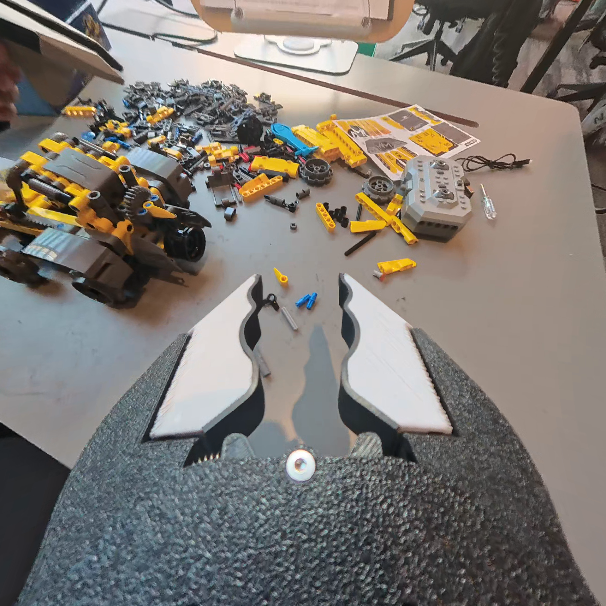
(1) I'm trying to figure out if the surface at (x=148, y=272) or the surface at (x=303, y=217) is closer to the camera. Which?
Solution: The surface at (x=148, y=272) is the nearer one.
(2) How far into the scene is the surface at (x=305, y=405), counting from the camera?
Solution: I'd estimate 18.8 cm.
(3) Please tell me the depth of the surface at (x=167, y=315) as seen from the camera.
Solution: 21.8 cm or so.
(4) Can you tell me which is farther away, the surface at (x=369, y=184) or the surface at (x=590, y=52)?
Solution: the surface at (x=590, y=52)
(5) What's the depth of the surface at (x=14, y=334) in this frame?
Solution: It's 20.3 cm away.
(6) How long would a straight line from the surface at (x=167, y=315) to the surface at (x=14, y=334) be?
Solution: Somewhere around 11.6 cm.
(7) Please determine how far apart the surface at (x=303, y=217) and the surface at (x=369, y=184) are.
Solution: approx 9.0 cm
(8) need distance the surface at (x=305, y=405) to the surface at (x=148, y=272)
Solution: Close to 18.1 cm.
